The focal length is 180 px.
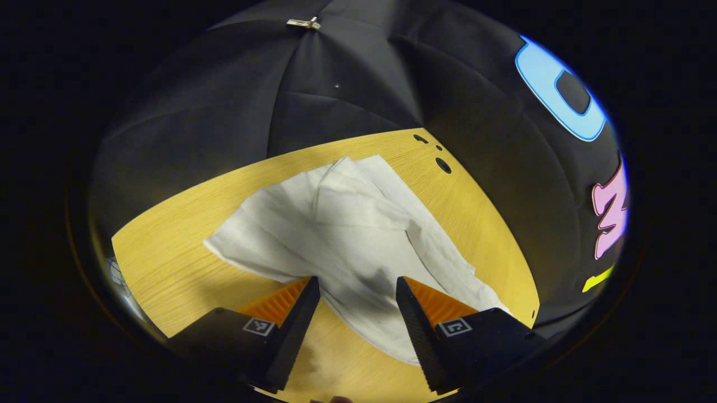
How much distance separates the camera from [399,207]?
0.228 metres

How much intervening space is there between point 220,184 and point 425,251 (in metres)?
0.252

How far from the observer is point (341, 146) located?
262mm

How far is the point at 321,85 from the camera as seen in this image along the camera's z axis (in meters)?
0.388

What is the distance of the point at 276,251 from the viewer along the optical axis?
0.458 ft

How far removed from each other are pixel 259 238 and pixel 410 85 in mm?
565

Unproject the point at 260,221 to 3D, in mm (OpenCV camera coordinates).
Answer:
(-90, 18, 146)

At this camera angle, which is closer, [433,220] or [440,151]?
[433,220]

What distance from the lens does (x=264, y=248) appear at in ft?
0.442

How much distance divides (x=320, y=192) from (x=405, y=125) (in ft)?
1.595

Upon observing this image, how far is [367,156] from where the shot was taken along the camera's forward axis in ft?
0.909

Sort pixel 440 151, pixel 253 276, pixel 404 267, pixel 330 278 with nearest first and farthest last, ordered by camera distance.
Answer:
pixel 253 276, pixel 330 278, pixel 404 267, pixel 440 151

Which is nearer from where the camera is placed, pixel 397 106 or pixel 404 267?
pixel 404 267

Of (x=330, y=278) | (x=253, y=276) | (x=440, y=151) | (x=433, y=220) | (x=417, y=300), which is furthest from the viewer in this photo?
(x=440, y=151)

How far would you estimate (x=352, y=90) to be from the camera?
421 mm

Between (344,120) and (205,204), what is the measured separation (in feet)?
1.597

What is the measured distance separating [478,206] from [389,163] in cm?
28.7

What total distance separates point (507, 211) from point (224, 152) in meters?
0.891

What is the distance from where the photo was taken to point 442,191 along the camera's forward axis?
33.4 cm

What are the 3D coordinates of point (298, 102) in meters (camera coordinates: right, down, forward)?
(-0.169, -0.325, 0.408)

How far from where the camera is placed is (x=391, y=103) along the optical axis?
0.464 metres

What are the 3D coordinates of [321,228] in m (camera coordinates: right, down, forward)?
(-0.036, 0.027, 0.172)

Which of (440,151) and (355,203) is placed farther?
(440,151)
